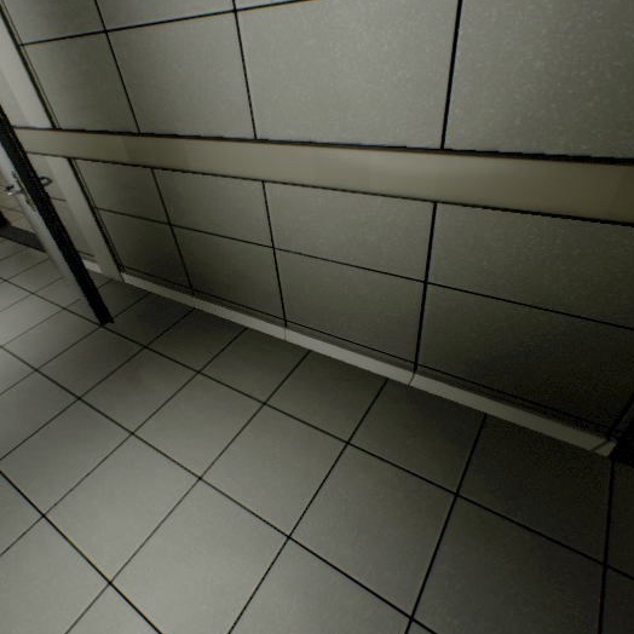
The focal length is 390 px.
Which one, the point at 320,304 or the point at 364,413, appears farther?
the point at 320,304

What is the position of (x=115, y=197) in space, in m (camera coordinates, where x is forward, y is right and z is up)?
(2.58, -1.38, 0.81)

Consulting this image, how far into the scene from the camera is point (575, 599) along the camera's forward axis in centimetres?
131

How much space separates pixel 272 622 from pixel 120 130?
248 centimetres

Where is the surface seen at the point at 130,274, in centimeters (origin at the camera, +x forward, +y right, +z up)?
(308, -154, 35)

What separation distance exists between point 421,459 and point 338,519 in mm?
467

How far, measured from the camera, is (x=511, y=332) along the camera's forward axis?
164 centimetres

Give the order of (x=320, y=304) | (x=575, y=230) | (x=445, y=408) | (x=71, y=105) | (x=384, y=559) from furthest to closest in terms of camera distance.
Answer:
(x=71, y=105), (x=320, y=304), (x=445, y=408), (x=384, y=559), (x=575, y=230)

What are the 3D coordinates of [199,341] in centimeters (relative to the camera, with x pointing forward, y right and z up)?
(250, -79, -17)

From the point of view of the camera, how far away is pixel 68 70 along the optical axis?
83.1 inches

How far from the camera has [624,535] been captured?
1.47 m

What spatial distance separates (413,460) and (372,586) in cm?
55

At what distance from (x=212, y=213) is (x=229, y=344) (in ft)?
2.66

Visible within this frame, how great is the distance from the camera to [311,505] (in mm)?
1605

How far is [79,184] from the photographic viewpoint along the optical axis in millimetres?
2675

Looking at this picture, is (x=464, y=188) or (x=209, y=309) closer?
(x=464, y=188)

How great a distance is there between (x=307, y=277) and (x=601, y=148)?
1.26 meters

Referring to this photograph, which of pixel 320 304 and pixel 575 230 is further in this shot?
pixel 320 304

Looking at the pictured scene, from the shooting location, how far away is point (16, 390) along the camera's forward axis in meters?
2.25

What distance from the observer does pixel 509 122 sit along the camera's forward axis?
4.08ft

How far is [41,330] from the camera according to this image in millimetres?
2723

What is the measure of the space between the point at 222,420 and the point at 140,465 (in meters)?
0.44

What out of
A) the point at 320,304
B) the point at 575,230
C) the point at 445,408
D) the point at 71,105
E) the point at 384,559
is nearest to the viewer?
the point at 575,230
